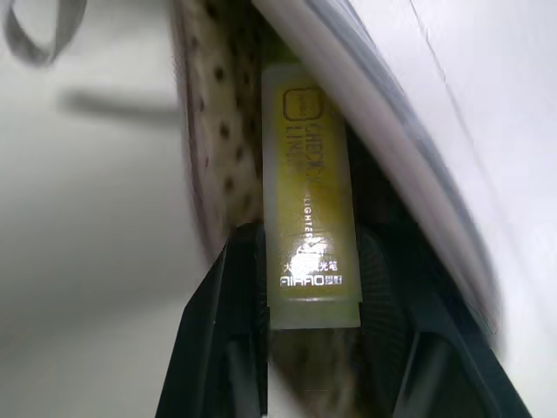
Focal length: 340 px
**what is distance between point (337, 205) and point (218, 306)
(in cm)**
approximately 4.1 cm

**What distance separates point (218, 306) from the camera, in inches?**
approximately 2.6 in

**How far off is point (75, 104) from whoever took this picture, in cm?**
approximately 12.9 cm

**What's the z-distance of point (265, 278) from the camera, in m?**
approximately 0.083 m

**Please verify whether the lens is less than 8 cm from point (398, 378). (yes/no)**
yes

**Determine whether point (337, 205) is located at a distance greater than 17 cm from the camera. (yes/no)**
no

